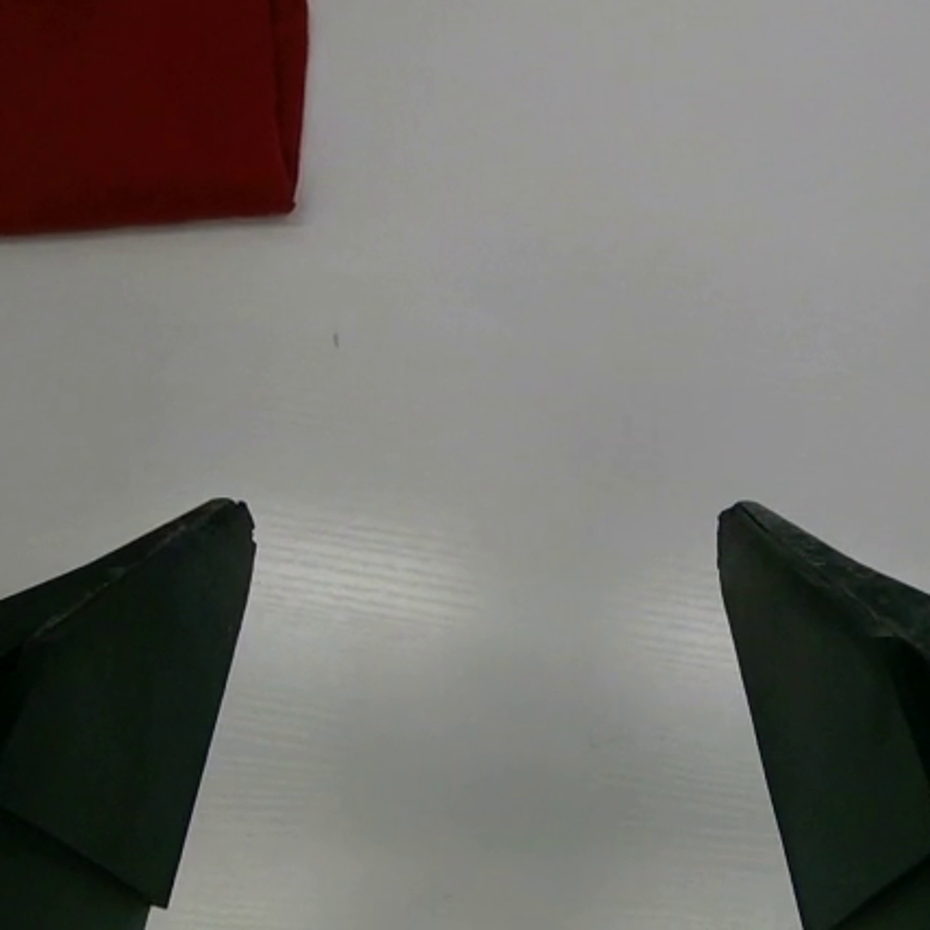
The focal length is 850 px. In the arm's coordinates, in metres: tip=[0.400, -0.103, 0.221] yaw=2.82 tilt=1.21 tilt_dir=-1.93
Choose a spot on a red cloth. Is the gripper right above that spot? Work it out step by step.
Red cloth: at (46, 57)
Spot straight below the gripper: (458, 622)
Offset right in the image ≈ -0.186 m
Offset up in the image ≈ 0.238 m
Image right, in the arm's axes = (cos(yaw), sin(yaw)) = (cos(2.82), sin(2.82)) = (-0.949, 0.316)
Image up, in the arm's axes = (-sin(yaw), cos(yaw)) = (-0.316, -0.949)
Move = offset right × image right + offset up × image up = -0.186 × (-0.949, 0.316) + 0.238 × (-0.316, -0.949) = (0.101, -0.285) m
Target = tip + move = (0.400, -0.103) + (0.101, -0.285) = (0.501, -0.388) m
Length of the move = √(0.101² + (-0.285)²) = 0.302 m
Lined up (within 0.02 m)? 0.302 ≥ 0.02, so no
